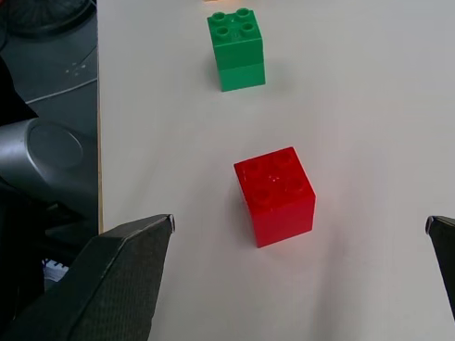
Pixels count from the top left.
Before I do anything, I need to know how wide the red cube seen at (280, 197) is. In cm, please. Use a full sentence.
A grasp on the red cube seen at (280, 197) requires a jaw opening of about 3.0 centimetres.
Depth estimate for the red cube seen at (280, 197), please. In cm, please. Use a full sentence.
The range from the camera to the red cube seen at (280, 197) is 16.5 centimetres.
